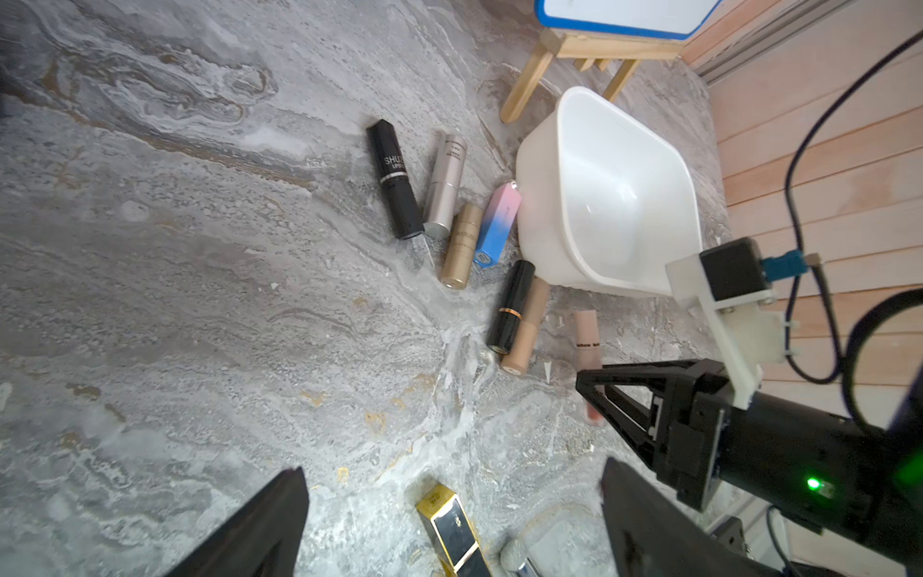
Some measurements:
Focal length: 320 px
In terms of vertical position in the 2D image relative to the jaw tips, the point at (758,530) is further down.
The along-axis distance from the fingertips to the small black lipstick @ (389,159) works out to 173 millimeters.
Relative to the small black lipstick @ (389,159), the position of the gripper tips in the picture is lower.
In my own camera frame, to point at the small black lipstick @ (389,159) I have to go up.
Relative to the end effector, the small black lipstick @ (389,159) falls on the left.
